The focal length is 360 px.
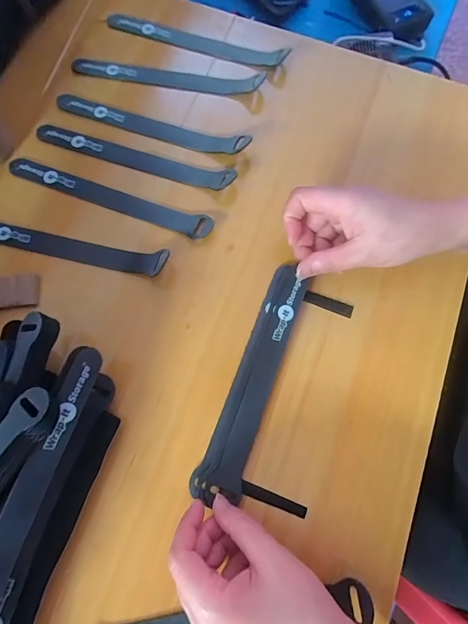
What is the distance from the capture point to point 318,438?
0.922 feet

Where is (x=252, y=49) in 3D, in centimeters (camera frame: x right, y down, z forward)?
(2.0, -28.5, 38.8)

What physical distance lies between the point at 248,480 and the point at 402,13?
0.650 metres

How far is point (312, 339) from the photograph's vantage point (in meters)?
0.302

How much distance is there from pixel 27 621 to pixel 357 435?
26.3 centimetres

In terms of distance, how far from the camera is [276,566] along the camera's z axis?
0.718ft

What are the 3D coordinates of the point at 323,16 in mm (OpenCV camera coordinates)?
(137, -452, 547)

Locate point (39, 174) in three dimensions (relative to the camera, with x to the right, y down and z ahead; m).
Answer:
(-0.190, -0.134, 0.348)

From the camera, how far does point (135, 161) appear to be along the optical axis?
0.350 meters

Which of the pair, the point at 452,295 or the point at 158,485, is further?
the point at 452,295

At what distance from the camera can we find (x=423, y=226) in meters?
0.263

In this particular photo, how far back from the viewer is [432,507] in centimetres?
31.8

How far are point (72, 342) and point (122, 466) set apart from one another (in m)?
0.108

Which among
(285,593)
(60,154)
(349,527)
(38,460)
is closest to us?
(285,593)

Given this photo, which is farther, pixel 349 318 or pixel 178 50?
pixel 178 50

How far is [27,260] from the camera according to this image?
0.326m

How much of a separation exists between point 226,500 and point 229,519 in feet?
0.055

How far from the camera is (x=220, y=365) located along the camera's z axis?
0.296 metres

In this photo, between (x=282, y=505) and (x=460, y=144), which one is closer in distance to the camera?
(x=282, y=505)

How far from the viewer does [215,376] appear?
0.294 metres

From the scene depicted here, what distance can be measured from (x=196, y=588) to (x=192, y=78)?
1.445 feet

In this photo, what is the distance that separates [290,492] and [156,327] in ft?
0.552

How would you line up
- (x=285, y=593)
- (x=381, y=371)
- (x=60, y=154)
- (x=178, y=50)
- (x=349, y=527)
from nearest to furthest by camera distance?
(x=285, y=593), (x=349, y=527), (x=381, y=371), (x=60, y=154), (x=178, y=50)
